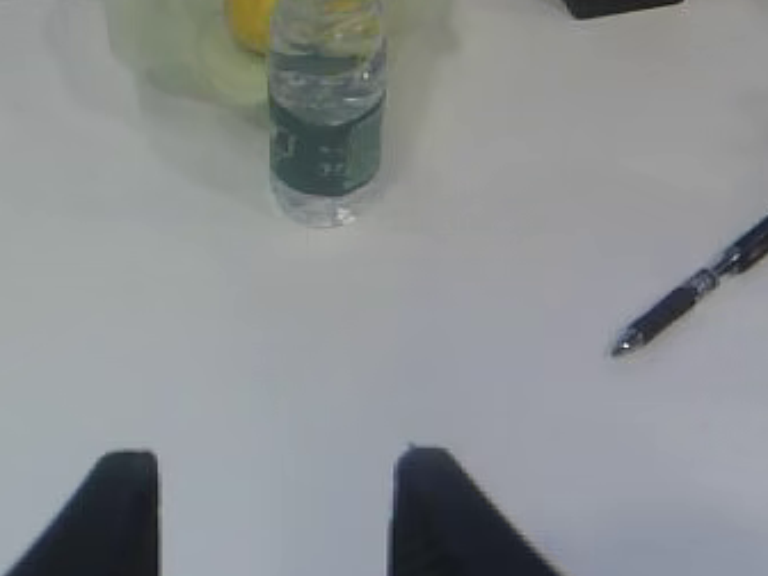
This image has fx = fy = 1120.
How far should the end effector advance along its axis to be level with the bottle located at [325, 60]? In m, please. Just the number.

0.417

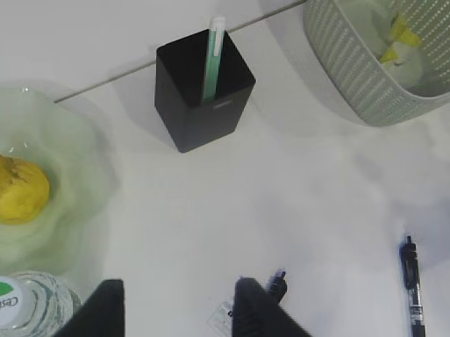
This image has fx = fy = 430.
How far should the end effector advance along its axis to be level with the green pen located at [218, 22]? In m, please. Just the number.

0.351

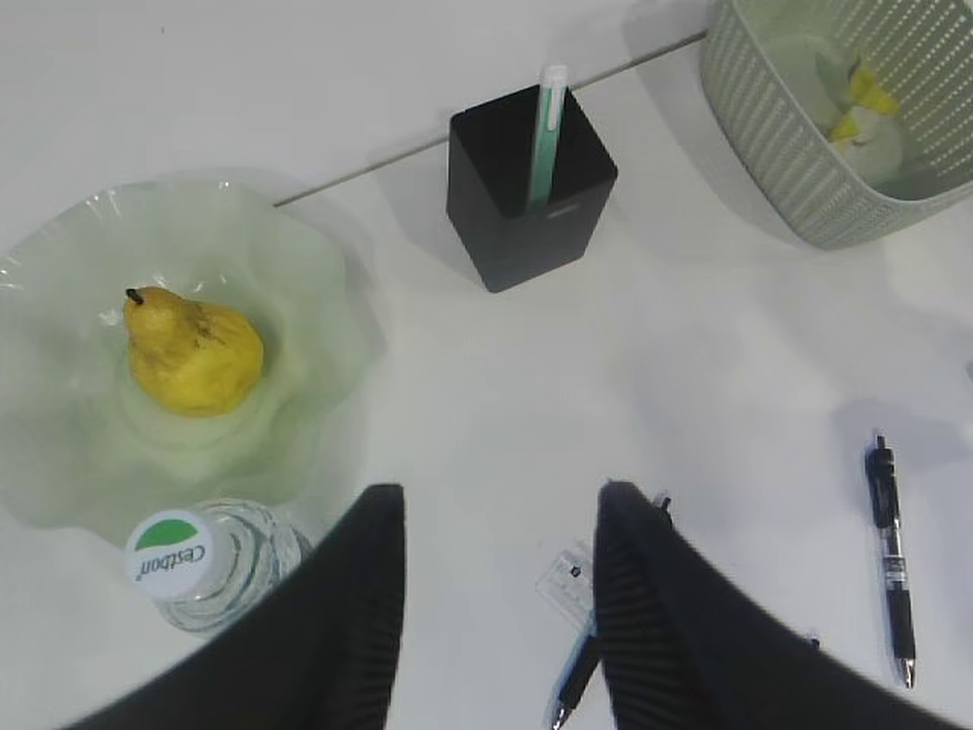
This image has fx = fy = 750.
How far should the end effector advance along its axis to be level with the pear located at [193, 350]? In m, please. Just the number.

0.272

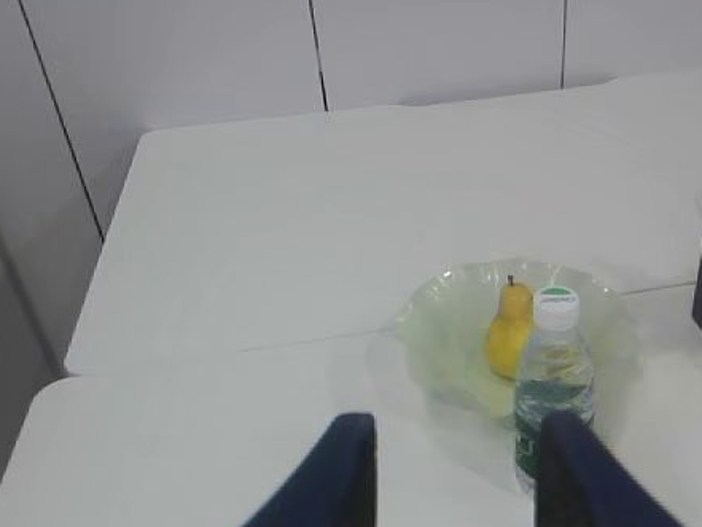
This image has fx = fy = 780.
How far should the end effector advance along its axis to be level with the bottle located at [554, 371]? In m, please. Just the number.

0.380

